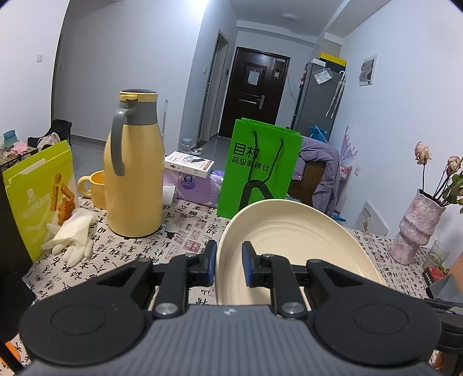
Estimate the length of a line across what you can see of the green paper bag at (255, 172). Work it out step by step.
Actual size ~ 16.8 cm
Edges: (226, 166), (290, 180)
Size in the image = sqrt((290 - 226)**2 + (180 - 166)**2) = 66 px
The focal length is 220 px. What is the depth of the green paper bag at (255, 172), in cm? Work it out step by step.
Distance from the camera = focal length * actual size / size in the image = 220 * 16.8 / 66 = 56.0 cm
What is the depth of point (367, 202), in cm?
143.7
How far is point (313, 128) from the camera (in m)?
2.462
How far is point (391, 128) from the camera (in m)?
1.258
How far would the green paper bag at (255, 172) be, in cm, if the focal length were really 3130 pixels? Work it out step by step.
Distance from the camera = focal length * actual size / size in the image = 3130 * 16.8 / 66 = 796.7 cm
